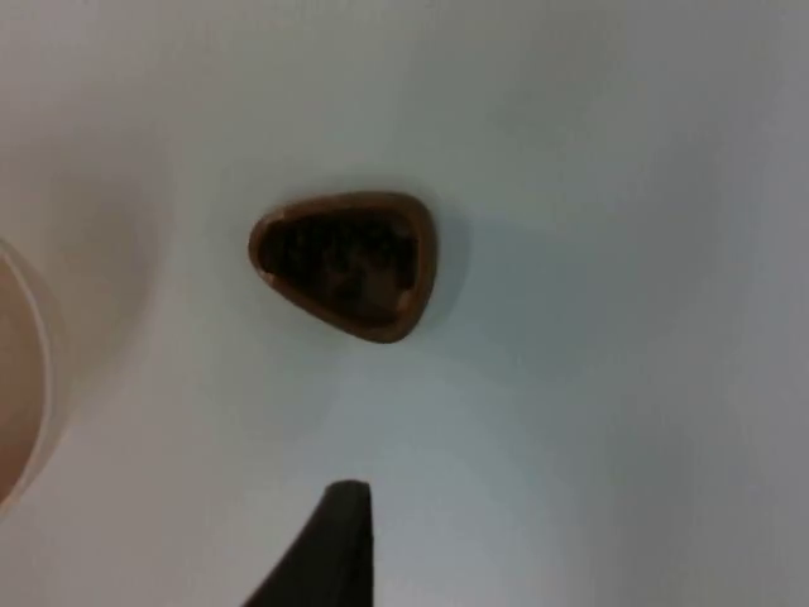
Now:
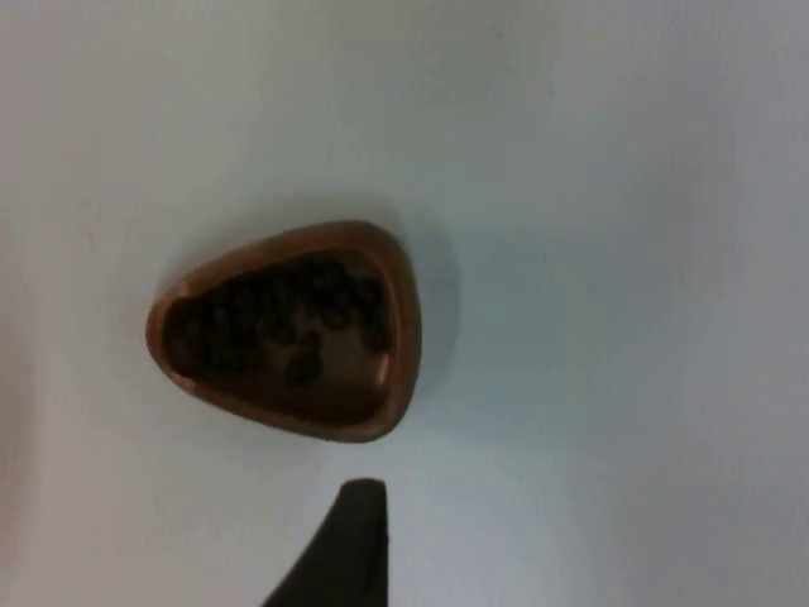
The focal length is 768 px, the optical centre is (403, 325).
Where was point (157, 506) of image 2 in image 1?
[227, 363]
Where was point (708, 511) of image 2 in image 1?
[611, 447]
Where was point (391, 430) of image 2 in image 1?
[401, 339]
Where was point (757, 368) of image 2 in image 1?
[665, 352]
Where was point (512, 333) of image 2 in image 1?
[498, 293]
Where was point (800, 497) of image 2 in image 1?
[679, 451]
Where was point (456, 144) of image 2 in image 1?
[487, 155]
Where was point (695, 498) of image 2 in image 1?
[604, 436]
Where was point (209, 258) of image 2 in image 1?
[301, 199]
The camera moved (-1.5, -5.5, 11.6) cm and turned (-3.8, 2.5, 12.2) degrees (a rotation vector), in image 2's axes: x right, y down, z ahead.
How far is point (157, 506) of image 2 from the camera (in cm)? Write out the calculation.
Match in image 1: (227, 363)
Lens distortion: small
Without the rotation = (227, 363) rotated by (3.8, -2.5, -12.2) degrees = (199, 353)
Disparity in y = 353 - 506 = -153 px
Pixels from centre = 353 - 325 = 28 px
Depth = (focal length · move down - pixels from centre · move ahead) / disparity = (768 · (-5.5) - 28 · 11.6) / (-153) = (-4224 - 324.8) / (-153) = -4548.8 / (-153) = 29.7 cm
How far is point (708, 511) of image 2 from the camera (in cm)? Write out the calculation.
Match in image 1: (611, 447)
Lens distortion: small
Without the rotation = (611, 447) rotated by (3.8, -2.5, -12.2) degrees = (590, 352)
Disparity in y = 352 - 511 = -159 px
Pixels from centre = 352 - 325 = 27 px
Depth = (focal length · move down - pixels from centre · move ahead) / disparity = (768 · (-5.5) - 27 · 11.6) / (-159) = (-4224 - 313.2) / (-159) = -4537.2 / (-159) = 28.5 cm
